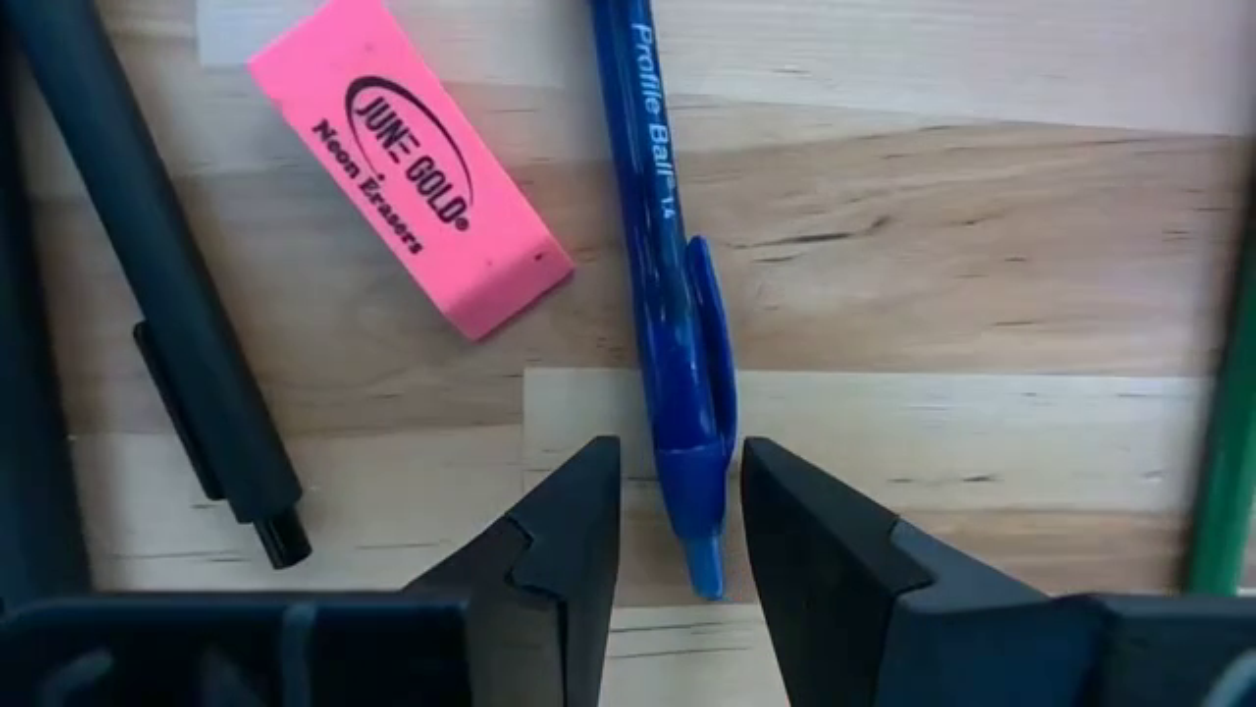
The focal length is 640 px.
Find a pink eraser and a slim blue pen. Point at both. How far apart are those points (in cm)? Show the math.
Pink eraser: pixel (346, 79), depth ≈ 9.0 cm
Slim blue pen: pixel (678, 307), depth ≈ 9.6 cm
Difference in the image plane ≈ 5.7 cm
Depth difference = 9.6 - 9.0 = 0.6 cm
Distance = √(difference in the image plane² + depth difference²) = √(5.7² + 0.6²) = 5.7 cm
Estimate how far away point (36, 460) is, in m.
0.10
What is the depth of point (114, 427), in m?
0.10
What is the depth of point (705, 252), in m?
0.10
